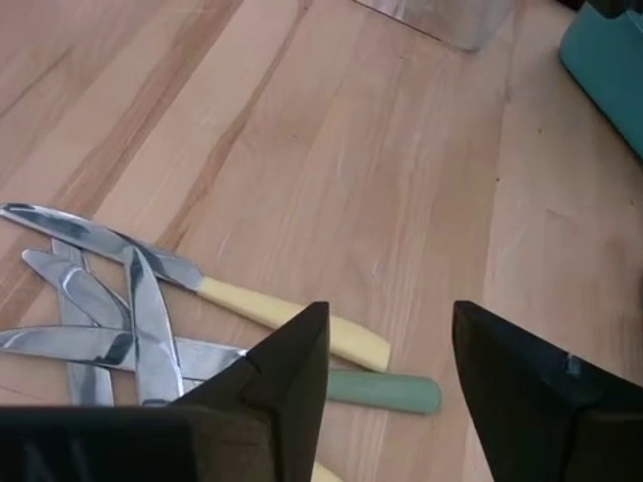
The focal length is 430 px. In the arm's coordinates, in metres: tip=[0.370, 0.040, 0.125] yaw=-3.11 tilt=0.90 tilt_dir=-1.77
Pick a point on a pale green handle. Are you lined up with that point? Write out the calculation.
Pale green handle: at (378, 390)
Where the gripper would land if it went straight down: (298, 400)
Error right in the picture ≈ 0.041 m
Error up in the picture ≈ 0.007 m
Picture right, in the arm's axes = (cos(yaw), sin(yaw)) = (cos(-3.11), sin(-3.11)) = (-1.000, -0.032)
Picture up, in the arm's axes = (-sin(yaw), cos(yaw)) = (0.032, -1.000)
Move = error right × picture right + error up × picture up = 0.041 × (-1.000, -0.032) + 0.007 × (0.032, -1.000) = (-0.041, -0.008) m
New position = tip + move = (0.370, 0.040) + (-0.041, -0.008) = (0.329, 0.032) m
Distance to move = √((-0.041)² + (-0.008)²) = 0.042 m
Lined up (within 0.02 m)? 0.042 ≥ 0.02, so no
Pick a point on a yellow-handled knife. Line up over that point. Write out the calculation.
Yellow-handled knife: at (239, 299)
Where the gripper would land if it went straight down: (298, 400)
Error right in the picture ≈ -0.035 m
Error up in the picture ≈ 0.048 m
Picture right, in the arm's axes = (cos(yaw), sin(yaw)) = (cos(-3.11), sin(-3.11)) = (-1.000, -0.032)
Picture up, in the arm's axes = (-sin(yaw), cos(yaw)) = (0.032, -1.000)
Move = error right × picture right + error up × picture up = -0.035 × (-1.000, -0.032) + 0.048 × (0.032, -1.000) = (0.037, -0.047) m
New position = tip + move = (0.370, 0.040) + (0.037, -0.047) = (0.407, -0.007) m
Distance to move = √(0.037² + (-0.047)²) = 0.060 m
Lined up before the move (within 0.02 m)? 0.060 ≥ 0.02, so no
